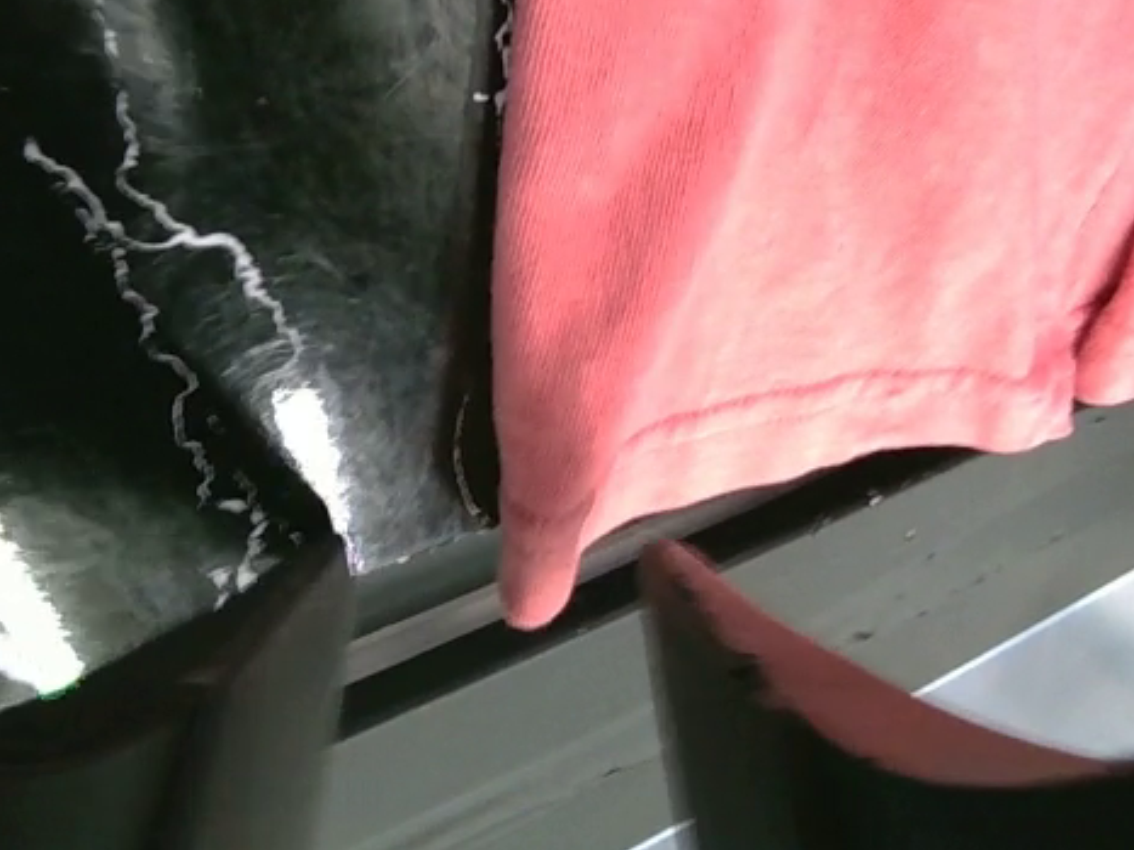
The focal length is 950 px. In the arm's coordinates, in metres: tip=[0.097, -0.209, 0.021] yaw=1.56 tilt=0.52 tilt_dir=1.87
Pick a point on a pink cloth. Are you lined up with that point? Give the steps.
Pink cloth: at (894, 134)
Where the gripper would land: (456, 505)
Offset right in the picture ≈ 0.072 m
Offset up in the picture ≈ 0.054 m
Picture right, in the arm's axes = (cos(yaw), sin(yaw)) = (cos(1.56), sin(1.56)) = (0.011, 1.000)
Picture up, in the arm's axes = (-sin(yaw), cos(yaw)) = (-1.000, 0.011)
Move = offset right × picture right + offset up × picture up = 0.072 × (0.011, 1.000) + 0.054 × (-1.000, 0.011) = (-0.053, 0.073) m
New position = tip + move = (0.097, -0.209) + (-0.053, 0.073) = (0.044, -0.136) m
Length of the move = √((-0.053)² + 0.073²) = 0.090 m
Lined up (within 0.02 m)? 0.090 ≥ 0.02, so no
